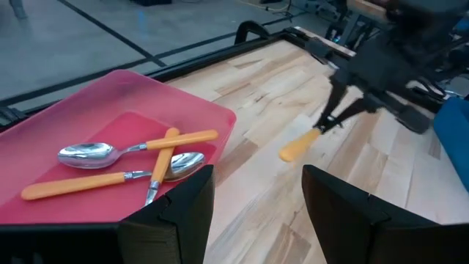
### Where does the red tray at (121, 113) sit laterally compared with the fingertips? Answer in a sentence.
The off-center distance of the red tray at (121, 113) from the gripper centerline is 18.8 centimeters left.

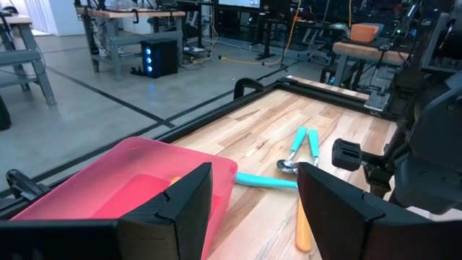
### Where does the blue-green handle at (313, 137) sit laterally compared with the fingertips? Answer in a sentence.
The off-center distance of the blue-green handle at (313, 137) from the gripper centerline is 16.7 centimeters right.

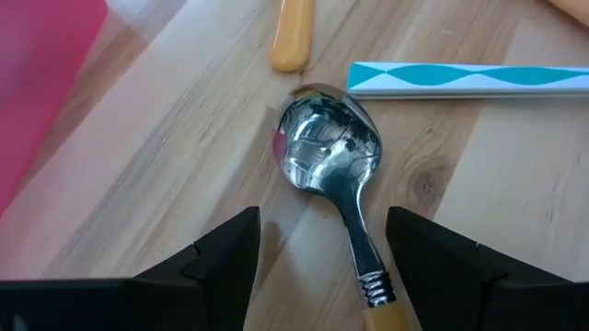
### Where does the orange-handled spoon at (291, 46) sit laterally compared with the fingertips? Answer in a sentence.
The off-center distance of the orange-handled spoon at (291, 46) from the gripper centerline is 1.3 centimeters left.

